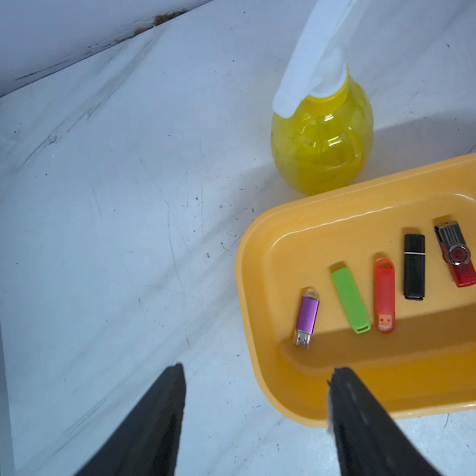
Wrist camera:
<question>How should I move, left or right, to get my gripper in line with the yellow spray bottle located at (x=321, y=144)?</question>
<answer>right</answer>
<question>Forward distance along the approach axis, fingertips to the yellow spray bottle located at (x=321, y=144)? Use mm. Roughly is fine.</question>
<answer>approx. 146 millimetres</answer>
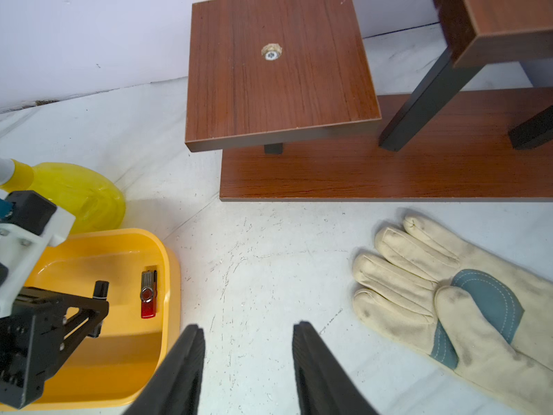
<question>How should I move, left or right, to get my gripper in line with the work glove located at (x=439, y=298)?</question>
<answer>right</answer>
<question>Forward distance along the approach axis, fingertips to the work glove located at (x=439, y=298)? Use mm. Roughly is fine.</question>
<answer>approx. 127 millimetres</answer>
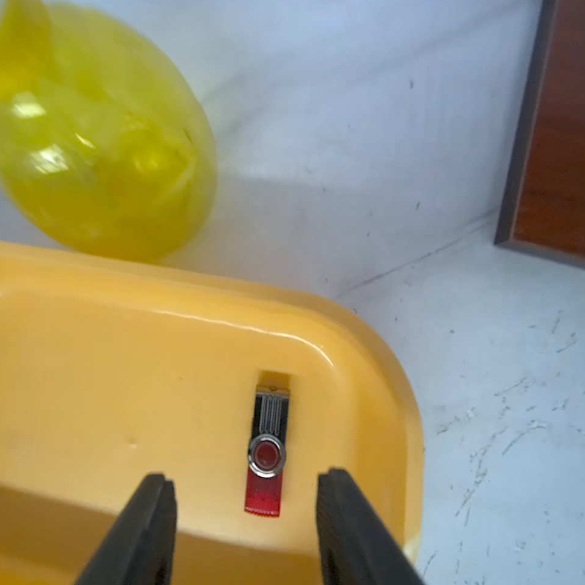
<question>How should I move, left or right, to get my gripper in line with the red swivel usb flash drive located at (x=268, y=451)?</question>
<answer>right</answer>
<question>Forward distance along the approach axis, fingertips to the red swivel usb flash drive located at (x=268, y=451)? Use mm. Roughly is fine.</question>
<answer>approx. 75 millimetres</answer>
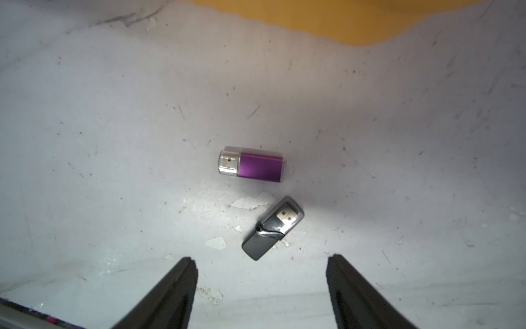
<question>Forward distance along the approach axis, fingertips to the purple usb flash drive located at (x=252, y=168)? Use mm. Roughly is fine.</question>
<answer>approx. 56 millimetres</answer>
